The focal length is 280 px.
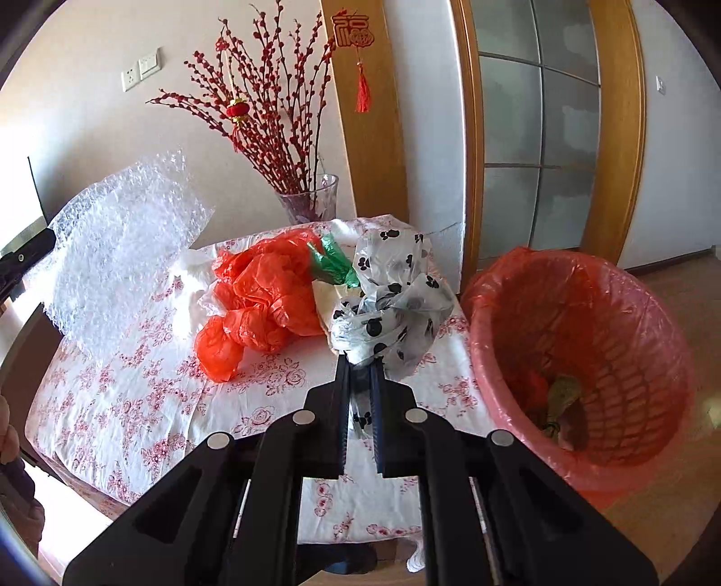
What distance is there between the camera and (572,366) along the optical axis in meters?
0.324

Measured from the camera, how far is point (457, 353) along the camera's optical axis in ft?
0.733

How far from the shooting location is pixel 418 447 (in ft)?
0.227

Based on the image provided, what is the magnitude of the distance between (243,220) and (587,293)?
0.915 m

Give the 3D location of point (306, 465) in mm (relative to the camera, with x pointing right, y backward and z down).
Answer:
(-15, -64, 47)

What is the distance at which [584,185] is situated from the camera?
1057 mm

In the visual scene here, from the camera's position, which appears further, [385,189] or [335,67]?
[385,189]

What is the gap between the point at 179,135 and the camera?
2.043 feet

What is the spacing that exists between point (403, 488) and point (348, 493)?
0.035 metres

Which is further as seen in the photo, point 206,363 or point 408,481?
point 206,363

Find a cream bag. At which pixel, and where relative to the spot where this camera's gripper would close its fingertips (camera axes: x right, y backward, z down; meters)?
(327, 300), offset (-0.030, -0.118, -0.030)

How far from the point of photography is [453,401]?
7.49 inches

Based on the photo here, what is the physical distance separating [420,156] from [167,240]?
29.06 inches

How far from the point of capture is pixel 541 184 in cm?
108.4

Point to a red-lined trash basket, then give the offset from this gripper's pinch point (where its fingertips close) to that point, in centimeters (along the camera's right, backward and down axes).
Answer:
(581,356), offset (33.1, -18.0, 5.9)

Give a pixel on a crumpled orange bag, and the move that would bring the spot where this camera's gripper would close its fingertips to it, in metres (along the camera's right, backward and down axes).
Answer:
(262,298), offset (-0.090, -0.113, -0.032)

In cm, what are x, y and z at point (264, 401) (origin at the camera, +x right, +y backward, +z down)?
(-7.9, -20.8, 9.0)

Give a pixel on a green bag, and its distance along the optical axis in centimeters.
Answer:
(334, 264), 26.9 centimeters

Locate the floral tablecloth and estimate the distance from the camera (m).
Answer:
(135, 406), 0.202 m

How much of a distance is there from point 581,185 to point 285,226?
1.493 meters

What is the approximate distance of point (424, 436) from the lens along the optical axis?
6.9cm

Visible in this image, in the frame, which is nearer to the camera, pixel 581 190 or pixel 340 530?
pixel 340 530
